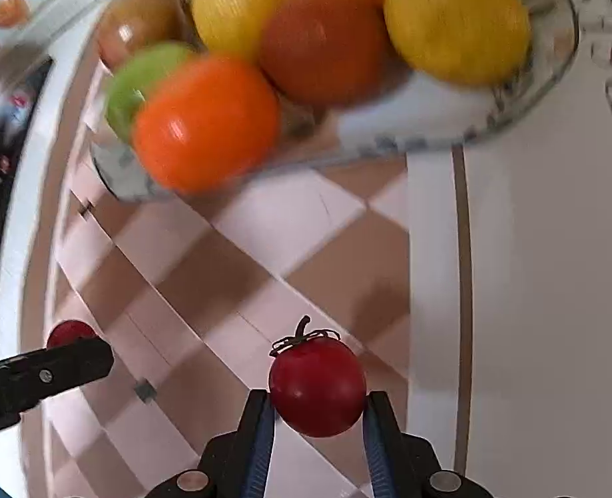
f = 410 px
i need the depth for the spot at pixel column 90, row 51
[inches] 13.7 inches.
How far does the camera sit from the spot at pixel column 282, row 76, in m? Roughly 0.151 meters from the viewpoint.
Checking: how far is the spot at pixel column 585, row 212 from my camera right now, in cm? Around 13.3 centimeters.
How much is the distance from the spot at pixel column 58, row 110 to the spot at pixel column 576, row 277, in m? I get 0.437 meters.
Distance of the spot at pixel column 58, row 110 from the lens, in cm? 34.4 centimeters or so.
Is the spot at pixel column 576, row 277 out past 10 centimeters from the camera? Yes
